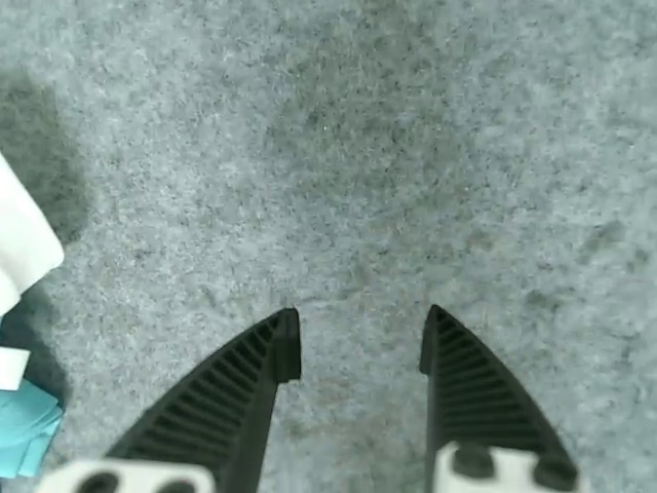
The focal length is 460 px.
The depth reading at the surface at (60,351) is 18 cm.
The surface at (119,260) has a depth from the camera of 17 cm.
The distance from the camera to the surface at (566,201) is 17 cm.
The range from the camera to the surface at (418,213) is 17 cm.
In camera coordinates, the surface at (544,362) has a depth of 18 cm.
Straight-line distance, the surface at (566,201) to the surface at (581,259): 2 cm.
